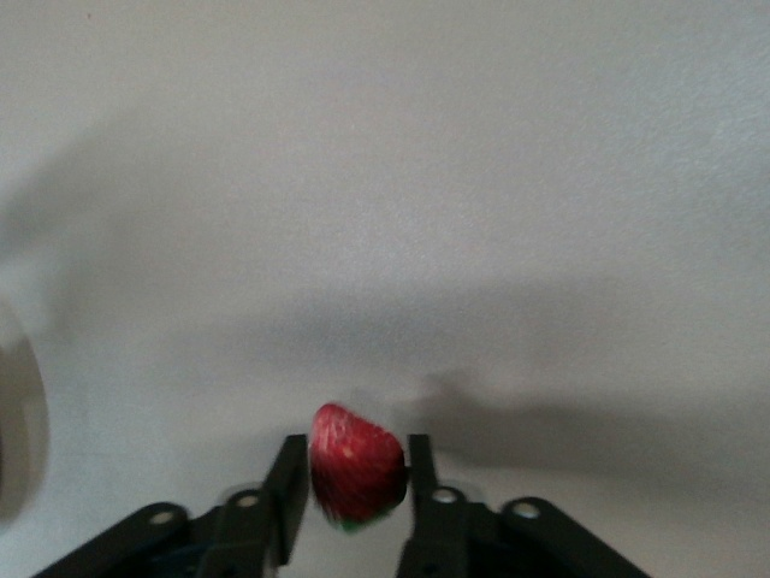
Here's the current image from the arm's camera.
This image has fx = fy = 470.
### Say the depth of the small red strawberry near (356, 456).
14.1 centimetres

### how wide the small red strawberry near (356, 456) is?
3.0 centimetres

